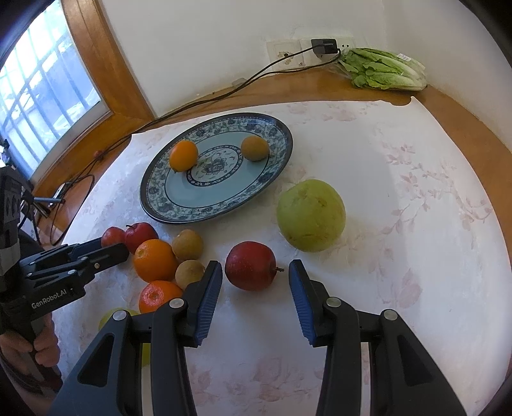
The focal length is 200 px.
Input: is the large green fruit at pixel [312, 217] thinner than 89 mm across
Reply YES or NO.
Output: YES.
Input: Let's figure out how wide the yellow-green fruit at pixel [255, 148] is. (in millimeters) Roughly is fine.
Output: 27 mm.
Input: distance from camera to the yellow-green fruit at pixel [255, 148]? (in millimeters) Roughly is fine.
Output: 181 mm.
